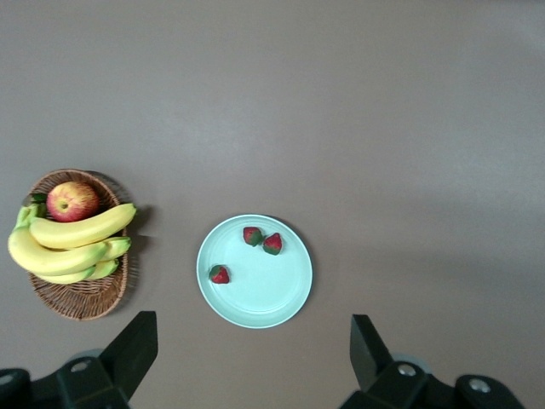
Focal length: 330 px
Ignore everything else; how wide is the pale mint-green plate? Looks like 20.1 cm.
Report the point-to-point distance between the brown wicker basket at (82, 298) and the red-yellow apple at (72, 201). I get 20.8 cm.
what depth is the red-yellow apple at Somewhere near 54.0 cm.
